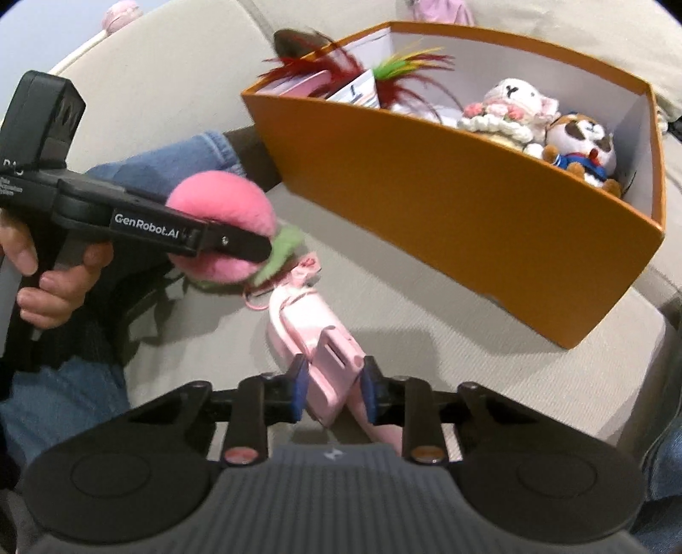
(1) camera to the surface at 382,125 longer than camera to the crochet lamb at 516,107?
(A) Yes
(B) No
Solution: B
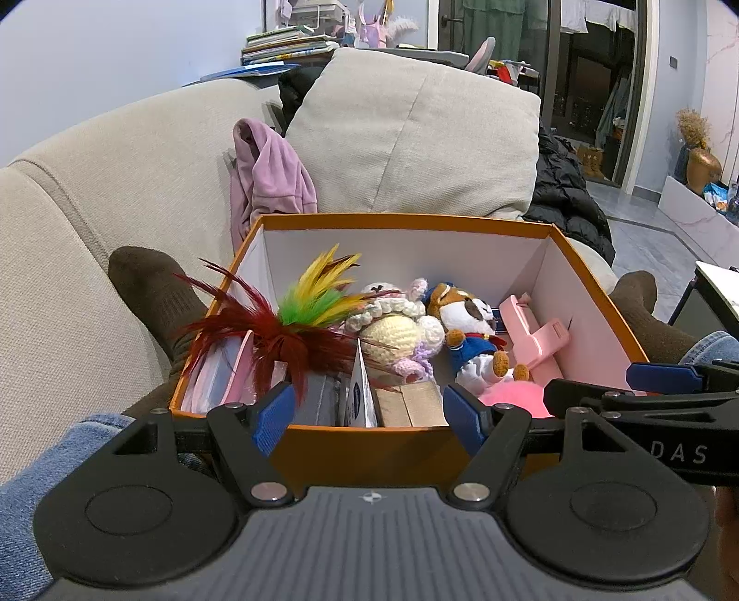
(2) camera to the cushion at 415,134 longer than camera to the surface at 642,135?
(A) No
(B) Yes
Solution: A
